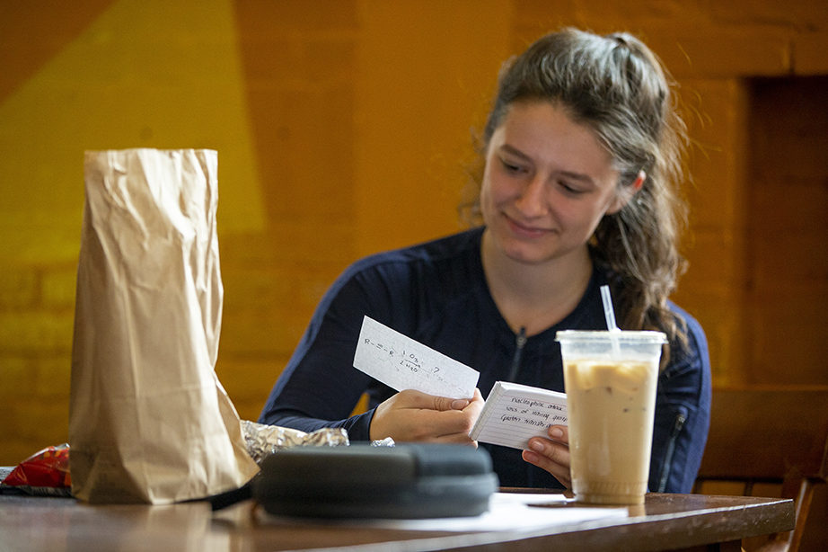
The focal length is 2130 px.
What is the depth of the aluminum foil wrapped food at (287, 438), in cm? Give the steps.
Opposite edges: (243, 436), (348, 444)
Real size ≈ 9.2 cm
Size in the image = sqrt((348 - 243)^2 + (444 - 436)^2) = 105 px
Depth = focal length * real size / size in the image = 2130 * 9.2 / 105 = 186.6 cm
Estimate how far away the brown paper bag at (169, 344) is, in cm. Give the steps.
Opposite edges: (149, 148), (167, 503)
Real size ≈ 29.2 cm
Size in the image = sqrt((167 - 149)^2 + (503 - 148)^2) = 355 px
Depth = focal length * real size / size in the image = 2130 * 29.2 / 355 = 175.2 cm
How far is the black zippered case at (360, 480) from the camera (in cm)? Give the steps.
Opposite edges: (253, 482), (498, 480)
Real size ≈ 18.6 cm
Size in the image = sqrt((498 - 253)^2 + (482 - 480)^2) = 245 px
Depth = focal length * real size / size in the image = 2130 * 18.6 / 245 = 161.7 cm
